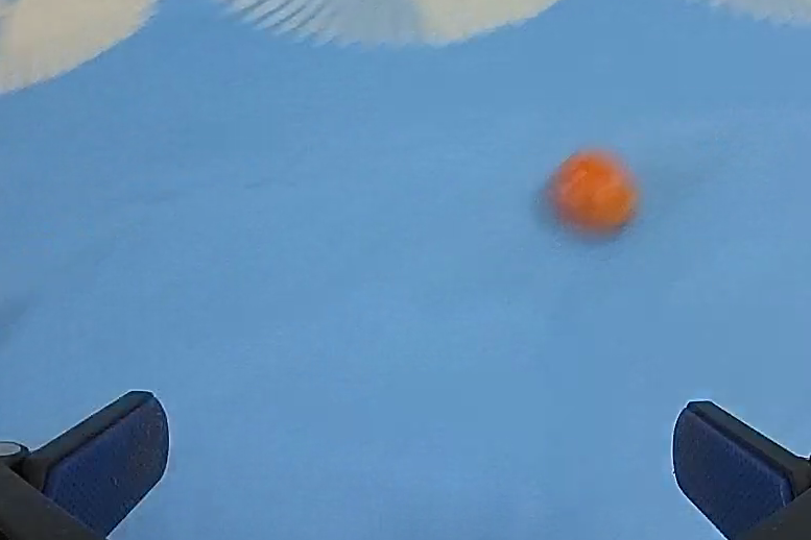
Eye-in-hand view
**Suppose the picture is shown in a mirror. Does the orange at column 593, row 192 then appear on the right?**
No.

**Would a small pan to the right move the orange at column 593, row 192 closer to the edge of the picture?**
No.

